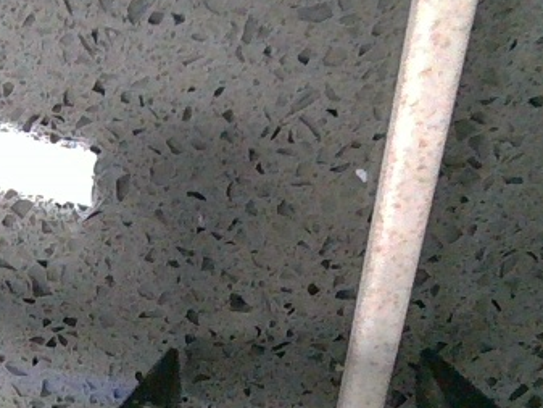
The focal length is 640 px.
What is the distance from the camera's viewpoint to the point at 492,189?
8.8 centimetres

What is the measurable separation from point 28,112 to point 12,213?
15mm

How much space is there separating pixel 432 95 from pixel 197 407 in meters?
0.06

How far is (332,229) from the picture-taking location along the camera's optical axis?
0.293 feet

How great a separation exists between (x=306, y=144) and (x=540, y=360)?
49 millimetres

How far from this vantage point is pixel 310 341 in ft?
0.31

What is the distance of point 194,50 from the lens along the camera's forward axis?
0.266ft

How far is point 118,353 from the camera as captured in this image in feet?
0.32

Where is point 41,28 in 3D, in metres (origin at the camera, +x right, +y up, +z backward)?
(-0.029, 0.022, -0.080)

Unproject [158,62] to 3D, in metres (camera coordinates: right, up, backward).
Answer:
(-0.014, 0.018, -0.082)

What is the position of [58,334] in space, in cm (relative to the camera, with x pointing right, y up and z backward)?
(-3.2, -2.0, -9.5)

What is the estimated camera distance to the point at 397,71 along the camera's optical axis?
0.269ft

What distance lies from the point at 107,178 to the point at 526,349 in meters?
0.07

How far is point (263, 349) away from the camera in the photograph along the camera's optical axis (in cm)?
9.6

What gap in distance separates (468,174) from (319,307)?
0.091ft

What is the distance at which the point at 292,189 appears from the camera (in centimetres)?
8.7

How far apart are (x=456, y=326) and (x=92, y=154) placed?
0.190 feet

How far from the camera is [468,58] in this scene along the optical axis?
0.08m
